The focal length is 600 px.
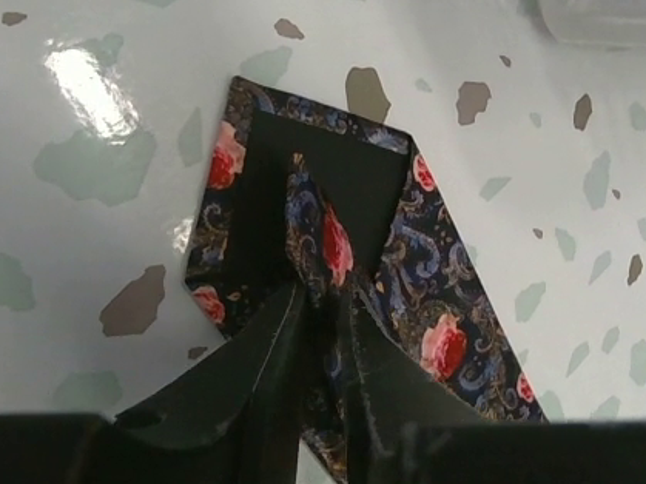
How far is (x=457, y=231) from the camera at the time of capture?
18.9cm

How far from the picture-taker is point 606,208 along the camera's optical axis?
22.0cm

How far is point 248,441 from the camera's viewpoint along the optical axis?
73 mm

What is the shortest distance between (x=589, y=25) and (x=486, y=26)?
0.033 meters

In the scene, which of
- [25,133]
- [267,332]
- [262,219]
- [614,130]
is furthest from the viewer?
[614,130]

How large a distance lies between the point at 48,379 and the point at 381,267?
0.299 ft

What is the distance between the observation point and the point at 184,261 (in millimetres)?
160

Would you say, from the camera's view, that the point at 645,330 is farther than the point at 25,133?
Yes

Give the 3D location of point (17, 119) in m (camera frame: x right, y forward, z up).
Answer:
(-0.071, 0.142, 0.029)

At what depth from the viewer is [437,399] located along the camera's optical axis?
0.271ft

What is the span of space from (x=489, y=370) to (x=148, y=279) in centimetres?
11.1

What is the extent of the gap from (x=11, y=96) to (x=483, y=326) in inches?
5.84

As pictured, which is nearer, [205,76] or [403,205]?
[205,76]

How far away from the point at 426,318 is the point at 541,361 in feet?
0.187

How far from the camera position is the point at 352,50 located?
0.575 feet

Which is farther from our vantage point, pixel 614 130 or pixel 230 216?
pixel 614 130

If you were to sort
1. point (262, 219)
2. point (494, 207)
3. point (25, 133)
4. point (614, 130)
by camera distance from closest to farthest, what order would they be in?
point (25, 133)
point (262, 219)
point (494, 207)
point (614, 130)

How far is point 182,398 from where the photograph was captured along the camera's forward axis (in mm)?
84

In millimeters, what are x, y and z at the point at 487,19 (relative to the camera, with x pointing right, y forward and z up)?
(55, 194, 75)

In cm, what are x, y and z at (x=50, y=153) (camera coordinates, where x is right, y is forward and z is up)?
(-6.5, 14.5, 2.1)

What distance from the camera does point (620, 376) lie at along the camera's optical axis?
0.228 meters

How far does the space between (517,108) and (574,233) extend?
5.1cm

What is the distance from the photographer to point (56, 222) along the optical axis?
0.147 metres
